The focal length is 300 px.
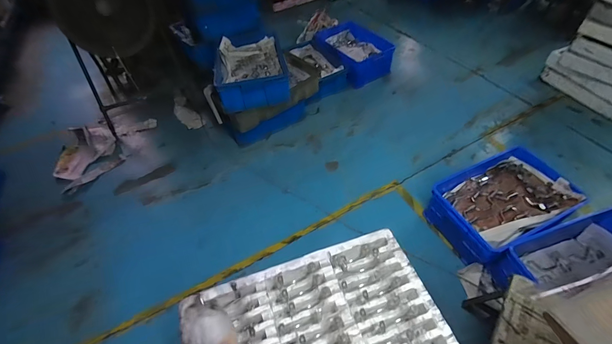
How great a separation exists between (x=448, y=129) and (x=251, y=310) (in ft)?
5.506

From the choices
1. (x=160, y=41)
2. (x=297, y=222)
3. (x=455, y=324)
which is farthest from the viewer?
(x=160, y=41)

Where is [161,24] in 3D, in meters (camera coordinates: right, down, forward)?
(-0.918, -0.936, 1.919)

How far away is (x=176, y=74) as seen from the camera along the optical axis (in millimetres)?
2129

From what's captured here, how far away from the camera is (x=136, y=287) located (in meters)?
1.548

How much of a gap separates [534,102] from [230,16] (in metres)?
2.040

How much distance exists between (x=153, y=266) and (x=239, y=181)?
25.02 inches

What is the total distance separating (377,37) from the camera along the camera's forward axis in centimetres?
229.1

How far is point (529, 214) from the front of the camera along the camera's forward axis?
1261mm

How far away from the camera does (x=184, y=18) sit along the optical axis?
6.283ft

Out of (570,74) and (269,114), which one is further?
(570,74)

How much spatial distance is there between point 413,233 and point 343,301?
0.826 meters

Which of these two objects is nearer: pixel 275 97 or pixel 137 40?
pixel 275 97

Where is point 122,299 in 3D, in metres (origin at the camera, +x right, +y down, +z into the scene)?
(-0.921, 0.640, 1.516)

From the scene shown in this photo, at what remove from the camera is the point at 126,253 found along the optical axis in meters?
1.553

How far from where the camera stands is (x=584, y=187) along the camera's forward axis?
163.5 centimetres

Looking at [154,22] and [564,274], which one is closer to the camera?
[564,274]

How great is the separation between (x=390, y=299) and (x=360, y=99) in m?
1.615

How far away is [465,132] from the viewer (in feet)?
6.075

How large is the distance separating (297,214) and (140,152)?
1.144 metres

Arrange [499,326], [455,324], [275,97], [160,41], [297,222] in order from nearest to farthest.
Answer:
1. [499,326]
2. [455,324]
3. [275,97]
4. [297,222]
5. [160,41]

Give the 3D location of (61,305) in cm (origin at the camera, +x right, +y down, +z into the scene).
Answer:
(-112.8, 61.8, 139.7)

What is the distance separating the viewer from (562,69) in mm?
1932
